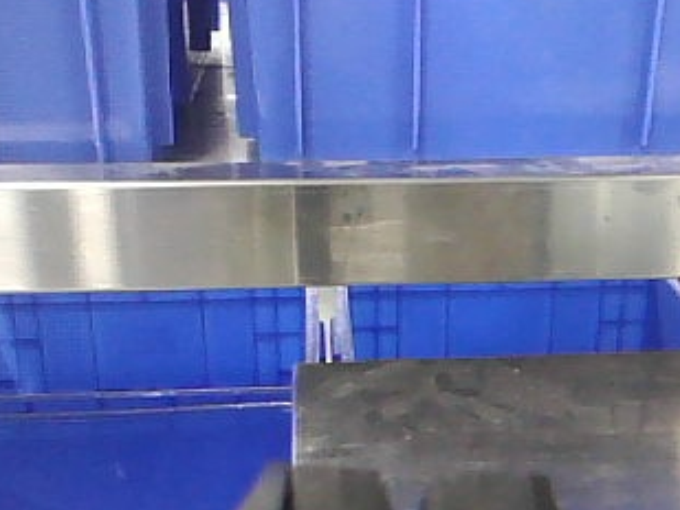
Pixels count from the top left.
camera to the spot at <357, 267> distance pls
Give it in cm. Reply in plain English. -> The spot at <357, 267> appears at a camera distance of 57.1 cm.
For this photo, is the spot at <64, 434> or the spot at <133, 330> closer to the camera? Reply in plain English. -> Of the spot at <64, 434> and the spot at <133, 330>, the shallower in depth is the spot at <64, 434>.
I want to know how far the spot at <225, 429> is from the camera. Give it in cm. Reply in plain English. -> Seen from the camera, the spot at <225, 429> lies at a depth of 113.2 cm.
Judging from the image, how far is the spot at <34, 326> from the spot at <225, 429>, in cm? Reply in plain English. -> The distance separating the spot at <34, 326> and the spot at <225, 429> is roughly 46.7 cm.
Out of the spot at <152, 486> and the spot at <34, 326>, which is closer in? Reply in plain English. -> Of the spot at <152, 486> and the spot at <34, 326>, the shallower in depth is the spot at <152, 486>.
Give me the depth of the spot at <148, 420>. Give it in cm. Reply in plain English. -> Relative to the camera, the spot at <148, 420> sits at a depth of 112.5 cm.
